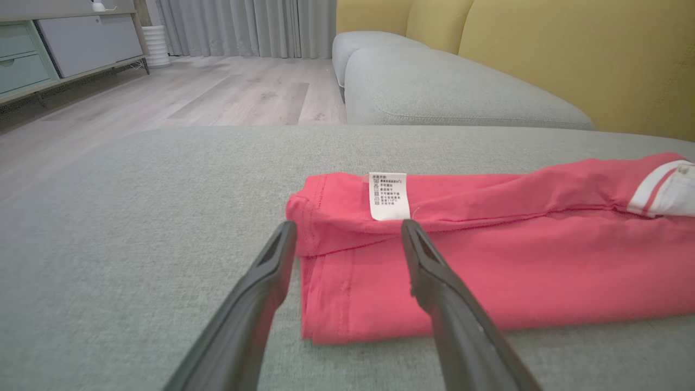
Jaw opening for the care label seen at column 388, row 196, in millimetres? 26 mm.
